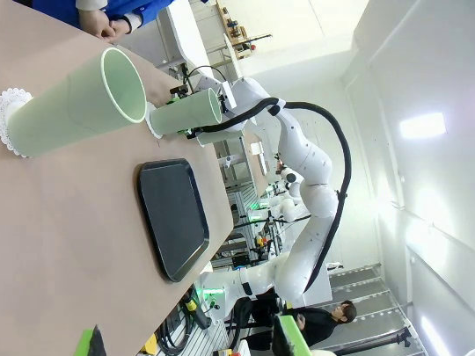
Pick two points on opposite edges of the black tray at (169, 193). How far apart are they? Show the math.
Real span ≈ 26.1 cm
Edge pixels: (160, 162), (189, 269)
Span in pixels = sqrt((189 - 160)^2 + (269 - 162)^2) = 111 px
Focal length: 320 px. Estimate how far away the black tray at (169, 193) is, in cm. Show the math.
Distance from the camera = focal length * real span / span in pixels = 320 * 26.1 / 111 = 75.2 cm
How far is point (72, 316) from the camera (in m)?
0.380
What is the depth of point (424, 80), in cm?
237.9
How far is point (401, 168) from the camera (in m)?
3.441
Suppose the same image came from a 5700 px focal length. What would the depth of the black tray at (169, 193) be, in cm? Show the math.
Distance from the camera = focal length * real span / span in pixels = 5700 * 26.1 / 111 = 1340.3 cm
